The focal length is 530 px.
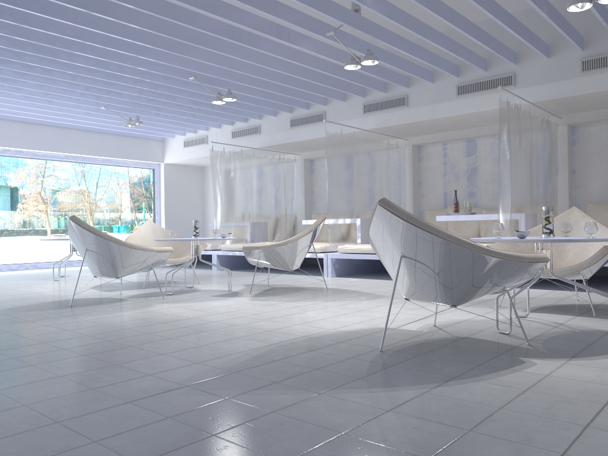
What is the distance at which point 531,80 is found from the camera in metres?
5.95

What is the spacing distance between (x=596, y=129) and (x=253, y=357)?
5947mm

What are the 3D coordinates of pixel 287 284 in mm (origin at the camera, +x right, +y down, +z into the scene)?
(-189, 628, 5894)

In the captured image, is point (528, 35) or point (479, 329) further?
point (528, 35)

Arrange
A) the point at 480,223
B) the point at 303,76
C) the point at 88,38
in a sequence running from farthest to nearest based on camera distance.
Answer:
the point at 480,223 > the point at 303,76 > the point at 88,38

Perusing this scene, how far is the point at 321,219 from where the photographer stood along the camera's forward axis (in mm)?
5164

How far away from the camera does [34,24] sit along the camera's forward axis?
4735 mm

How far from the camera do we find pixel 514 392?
1.91 meters

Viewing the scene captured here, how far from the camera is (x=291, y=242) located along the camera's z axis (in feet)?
16.1

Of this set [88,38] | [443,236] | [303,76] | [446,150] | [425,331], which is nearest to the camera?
[443,236]

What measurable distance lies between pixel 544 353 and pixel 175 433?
1.78m

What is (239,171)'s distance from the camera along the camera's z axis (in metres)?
8.50

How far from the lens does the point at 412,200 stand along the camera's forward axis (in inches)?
318

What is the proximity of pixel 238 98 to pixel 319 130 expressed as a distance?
1307 millimetres

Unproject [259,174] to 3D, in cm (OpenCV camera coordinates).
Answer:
(-75, -89, 885)

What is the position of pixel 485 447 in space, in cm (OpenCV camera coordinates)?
(50, 60, 144)

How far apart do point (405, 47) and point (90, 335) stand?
4208mm

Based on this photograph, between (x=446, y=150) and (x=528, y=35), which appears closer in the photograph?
(x=528, y=35)

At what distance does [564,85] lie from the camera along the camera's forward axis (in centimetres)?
572

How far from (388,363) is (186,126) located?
7808 millimetres

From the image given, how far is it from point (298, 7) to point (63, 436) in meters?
5.31

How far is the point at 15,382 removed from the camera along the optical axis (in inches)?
84.7

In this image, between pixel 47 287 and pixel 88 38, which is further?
pixel 47 287
